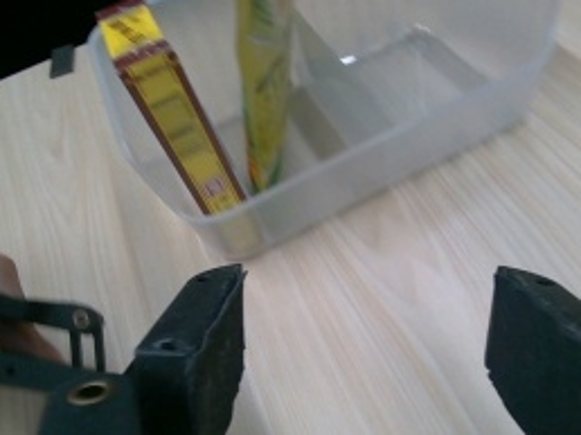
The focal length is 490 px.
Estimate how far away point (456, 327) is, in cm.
24.0
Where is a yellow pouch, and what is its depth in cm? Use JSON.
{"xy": [264, 84], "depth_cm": 22.0}
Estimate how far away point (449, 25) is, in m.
0.351
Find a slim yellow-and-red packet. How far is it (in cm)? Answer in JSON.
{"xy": [167, 104], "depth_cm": 20.3}
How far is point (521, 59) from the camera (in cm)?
29.6
